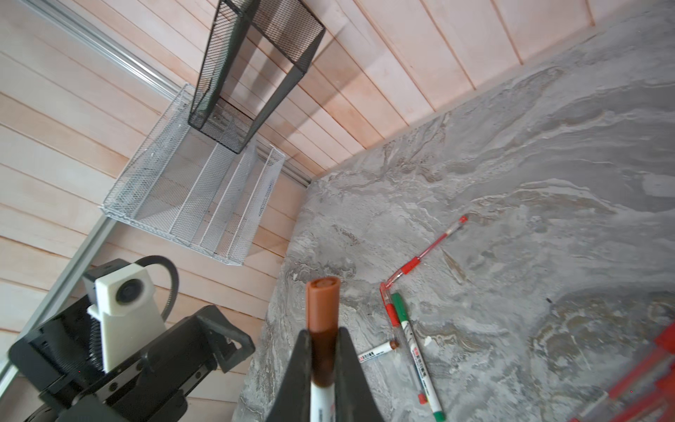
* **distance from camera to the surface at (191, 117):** 53.4 centimeters.
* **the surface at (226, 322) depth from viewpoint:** 23.2 centimeters.
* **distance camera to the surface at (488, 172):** 32.6 centimeters.
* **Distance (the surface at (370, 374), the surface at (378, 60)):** 50.5 centimeters.
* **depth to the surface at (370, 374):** 33.5 centimeters.
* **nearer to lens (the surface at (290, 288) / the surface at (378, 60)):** The surface at (378, 60).
